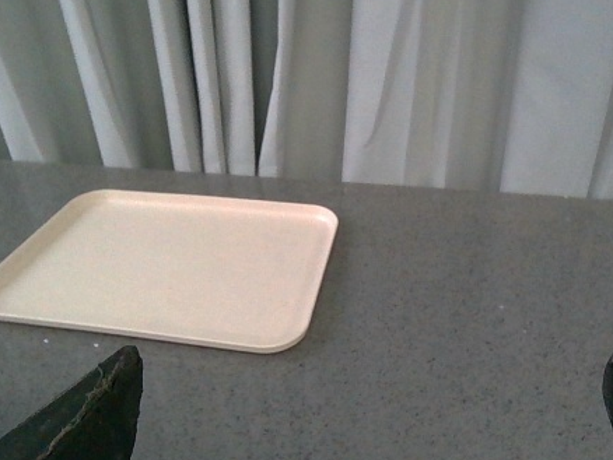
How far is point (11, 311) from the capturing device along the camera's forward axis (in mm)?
494

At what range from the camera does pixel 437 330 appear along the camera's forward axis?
1.505 feet

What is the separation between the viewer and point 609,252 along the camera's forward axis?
1.811 ft

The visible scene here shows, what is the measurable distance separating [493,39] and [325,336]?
1.195ft

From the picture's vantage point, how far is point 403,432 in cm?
37.4

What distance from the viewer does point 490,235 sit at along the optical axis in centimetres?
58.4

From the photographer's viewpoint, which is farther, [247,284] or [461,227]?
[461,227]

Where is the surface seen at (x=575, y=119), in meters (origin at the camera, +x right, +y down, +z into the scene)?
(0.286, -0.117, 0.580)

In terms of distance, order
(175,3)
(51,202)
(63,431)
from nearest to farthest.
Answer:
1. (63,431)
2. (175,3)
3. (51,202)

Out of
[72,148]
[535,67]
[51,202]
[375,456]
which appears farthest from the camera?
[72,148]

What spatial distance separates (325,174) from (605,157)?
1.070ft

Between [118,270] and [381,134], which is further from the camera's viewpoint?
[381,134]

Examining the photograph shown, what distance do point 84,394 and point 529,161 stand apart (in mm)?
623

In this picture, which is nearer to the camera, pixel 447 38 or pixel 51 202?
pixel 447 38

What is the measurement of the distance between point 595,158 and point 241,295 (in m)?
0.418

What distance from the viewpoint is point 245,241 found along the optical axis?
0.584 metres

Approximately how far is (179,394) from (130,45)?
0.453 metres

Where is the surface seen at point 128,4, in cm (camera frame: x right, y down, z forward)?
(-20.5, -26.0, 65.3)

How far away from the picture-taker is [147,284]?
524 mm

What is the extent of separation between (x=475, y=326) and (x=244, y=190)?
1.104 feet

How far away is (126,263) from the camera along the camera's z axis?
555 millimetres

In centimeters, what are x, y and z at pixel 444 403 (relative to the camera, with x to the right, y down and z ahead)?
(9.9, 12.5, 39.4)

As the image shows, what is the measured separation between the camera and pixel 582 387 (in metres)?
0.401
